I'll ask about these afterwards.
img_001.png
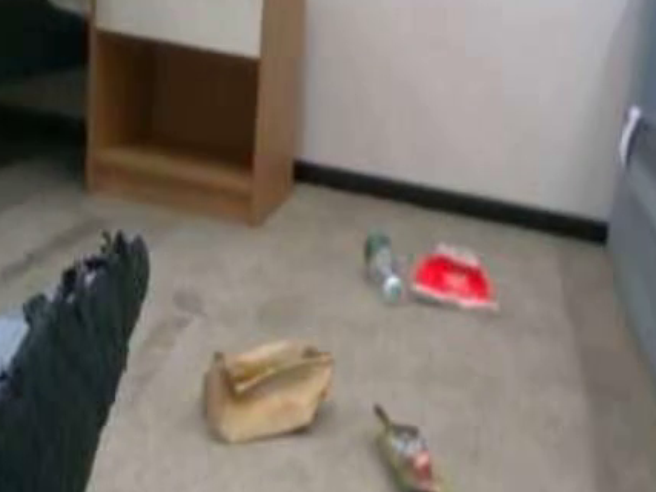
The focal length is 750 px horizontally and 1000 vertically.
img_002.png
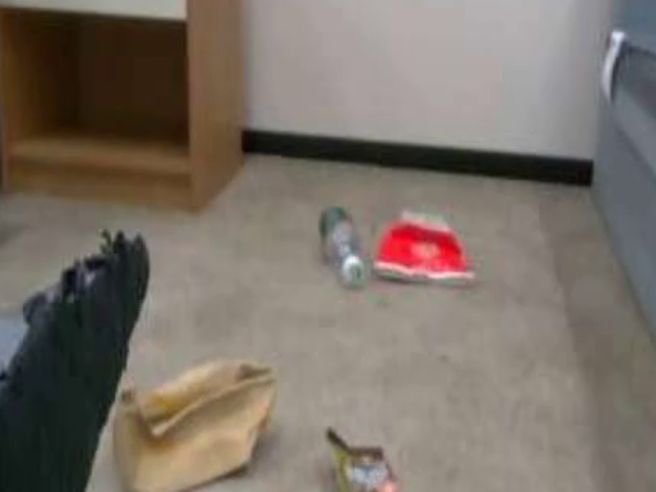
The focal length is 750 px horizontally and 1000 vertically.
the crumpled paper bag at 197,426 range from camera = 78 cm.
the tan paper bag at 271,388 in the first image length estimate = 17 cm.
